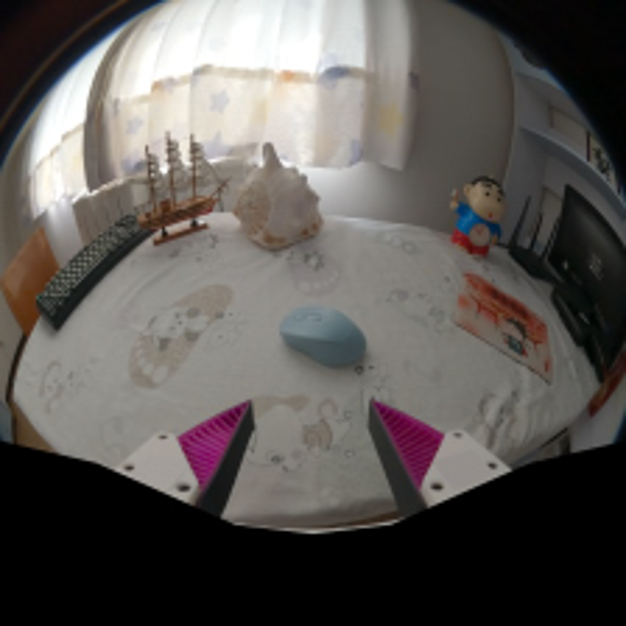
depth to the mouse @ (328, 336) (inches)	10
depth to the model sailing ship @ (169, 210) (inches)	15
depth to the white shell-like ornament @ (278, 208) (inches)	16
